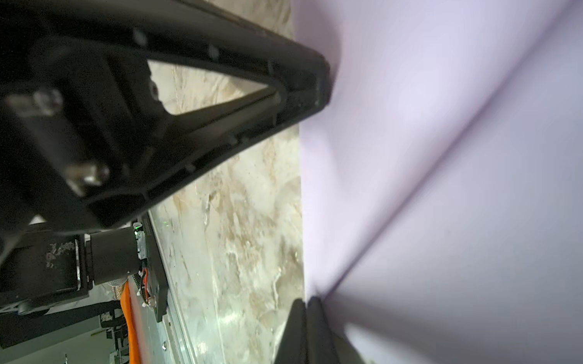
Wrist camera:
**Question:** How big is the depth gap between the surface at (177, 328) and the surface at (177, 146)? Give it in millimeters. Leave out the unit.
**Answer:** 220

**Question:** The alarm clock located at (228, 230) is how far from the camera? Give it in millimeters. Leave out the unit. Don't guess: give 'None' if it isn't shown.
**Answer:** None

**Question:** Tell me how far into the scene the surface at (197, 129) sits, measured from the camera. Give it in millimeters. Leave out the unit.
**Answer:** 86

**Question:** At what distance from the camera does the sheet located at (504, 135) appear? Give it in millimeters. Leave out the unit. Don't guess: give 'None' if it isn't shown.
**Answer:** 45

